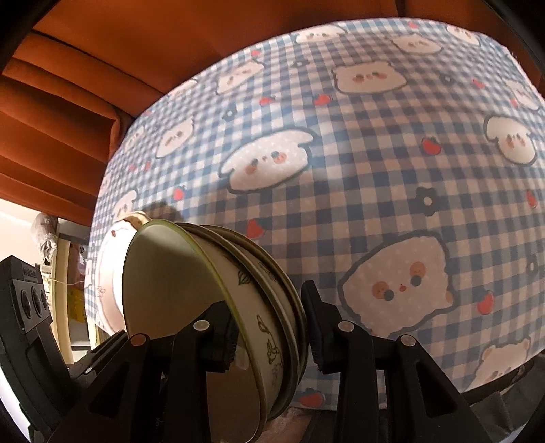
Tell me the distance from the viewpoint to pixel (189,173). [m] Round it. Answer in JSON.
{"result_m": 0.28}
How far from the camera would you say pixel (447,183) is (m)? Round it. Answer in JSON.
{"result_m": 0.14}
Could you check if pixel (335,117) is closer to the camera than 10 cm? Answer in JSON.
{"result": false}
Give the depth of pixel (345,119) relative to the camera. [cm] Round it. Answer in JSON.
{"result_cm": 20}
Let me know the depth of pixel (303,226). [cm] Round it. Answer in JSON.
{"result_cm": 19}
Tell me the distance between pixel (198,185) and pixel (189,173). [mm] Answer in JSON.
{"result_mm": 34}
